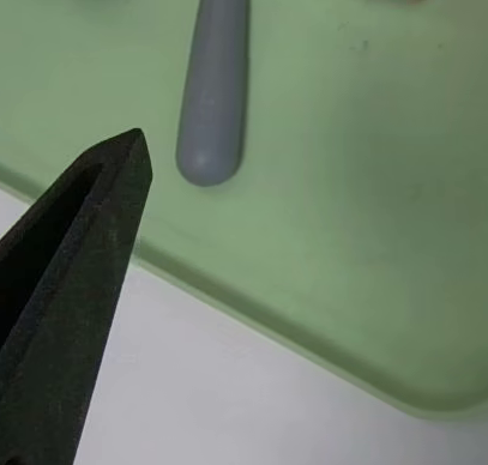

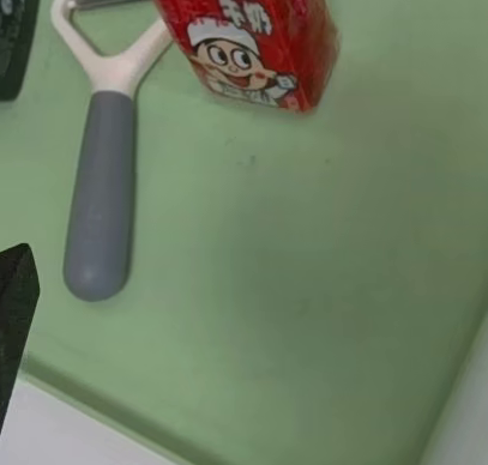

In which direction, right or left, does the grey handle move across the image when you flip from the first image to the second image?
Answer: left
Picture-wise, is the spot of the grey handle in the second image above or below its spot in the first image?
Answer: below
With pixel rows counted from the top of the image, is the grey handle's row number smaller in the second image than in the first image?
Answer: no
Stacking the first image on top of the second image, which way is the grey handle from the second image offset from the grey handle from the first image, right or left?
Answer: left
